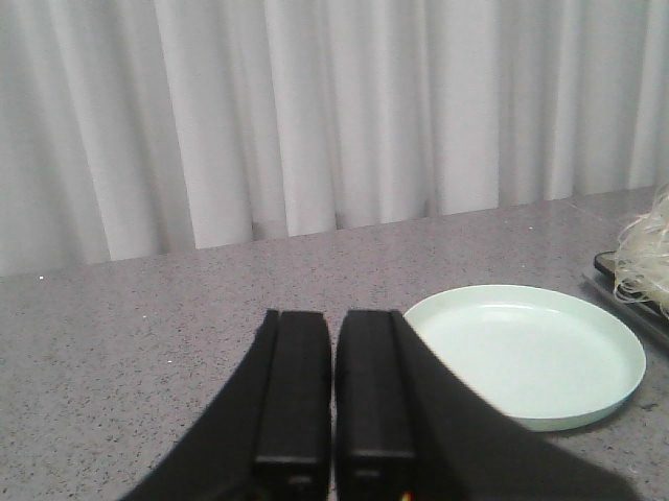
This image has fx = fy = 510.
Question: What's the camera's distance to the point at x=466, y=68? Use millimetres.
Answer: 704

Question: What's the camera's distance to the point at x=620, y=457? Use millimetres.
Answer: 312

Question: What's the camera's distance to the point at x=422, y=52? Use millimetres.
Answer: 717

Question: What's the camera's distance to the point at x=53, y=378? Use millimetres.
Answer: 456

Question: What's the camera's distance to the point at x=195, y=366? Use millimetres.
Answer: 451

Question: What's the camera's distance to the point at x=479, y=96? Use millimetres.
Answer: 715

